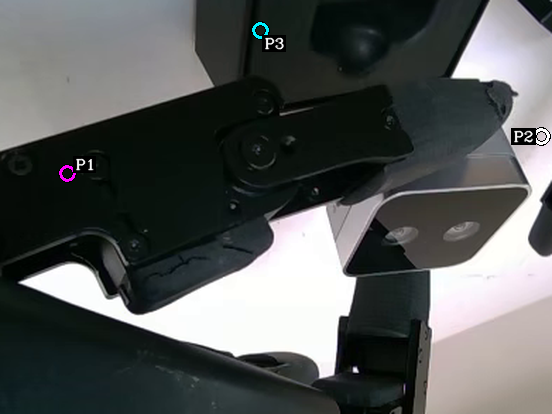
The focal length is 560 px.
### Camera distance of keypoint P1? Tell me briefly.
Somewhere near 7.9 cm.

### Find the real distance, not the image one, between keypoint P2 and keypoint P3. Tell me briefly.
Roughly 30.6 cm.

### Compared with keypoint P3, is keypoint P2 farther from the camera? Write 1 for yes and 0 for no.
1

